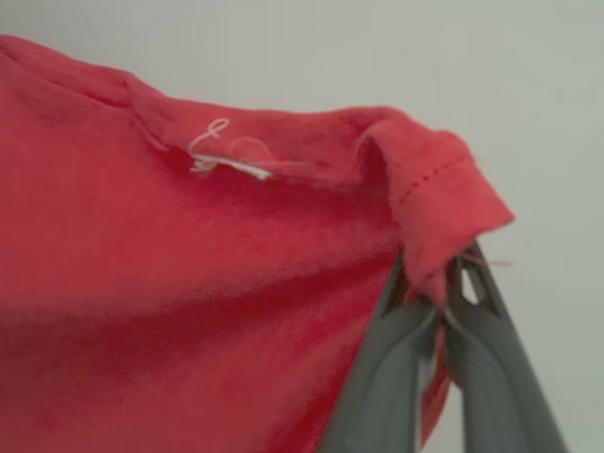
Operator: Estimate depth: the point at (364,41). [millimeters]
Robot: 377
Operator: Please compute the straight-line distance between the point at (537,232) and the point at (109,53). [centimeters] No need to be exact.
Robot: 30
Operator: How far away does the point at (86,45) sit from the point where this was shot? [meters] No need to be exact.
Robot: 0.34
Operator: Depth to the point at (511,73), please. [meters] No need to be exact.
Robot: 0.35
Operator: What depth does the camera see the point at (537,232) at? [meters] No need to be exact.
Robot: 0.34
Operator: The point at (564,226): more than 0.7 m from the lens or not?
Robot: no
